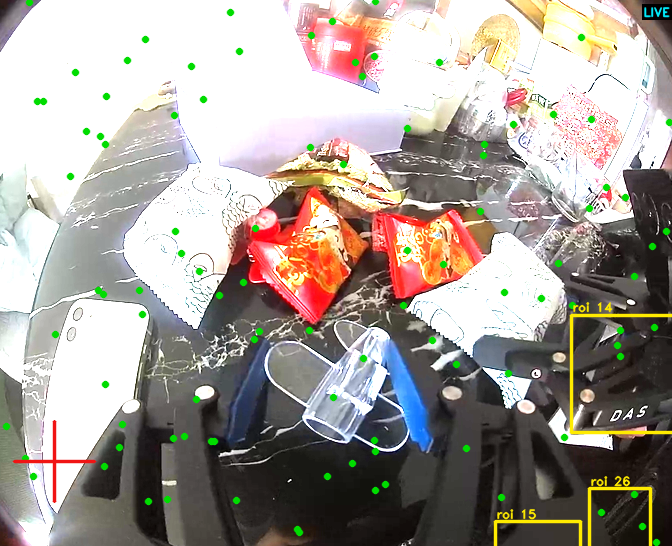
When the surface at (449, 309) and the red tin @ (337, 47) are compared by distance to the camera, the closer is the surface at (449, 309).
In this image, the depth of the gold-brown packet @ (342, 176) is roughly 0.169 m.
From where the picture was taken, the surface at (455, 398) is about 0.070 m away.
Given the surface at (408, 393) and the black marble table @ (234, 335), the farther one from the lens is the black marble table @ (234, 335).
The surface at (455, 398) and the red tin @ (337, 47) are 0.510 m apart.
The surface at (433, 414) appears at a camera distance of 0.068 m.
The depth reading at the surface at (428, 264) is 0.158 m.
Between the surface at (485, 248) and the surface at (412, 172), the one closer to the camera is the surface at (485, 248).
